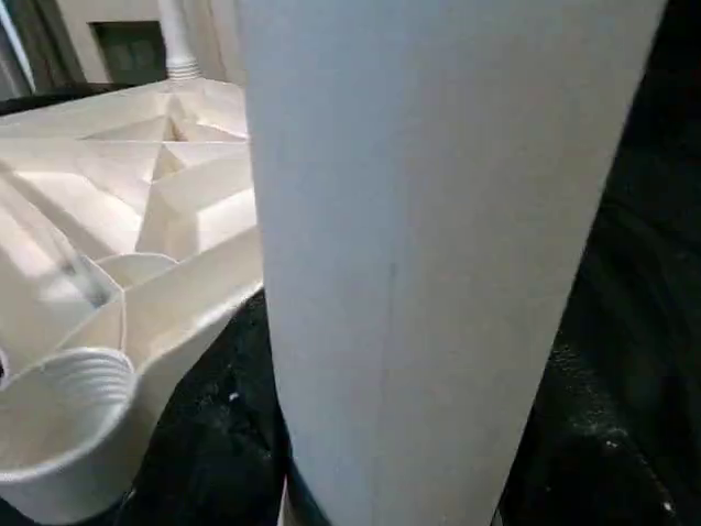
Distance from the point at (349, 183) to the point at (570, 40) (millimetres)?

26 mm

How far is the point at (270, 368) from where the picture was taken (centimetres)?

7.4 cm

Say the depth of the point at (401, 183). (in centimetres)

4.7 cm

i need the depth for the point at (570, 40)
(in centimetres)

4.1 cm

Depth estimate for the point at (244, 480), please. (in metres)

0.066 m

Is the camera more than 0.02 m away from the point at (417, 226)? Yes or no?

yes

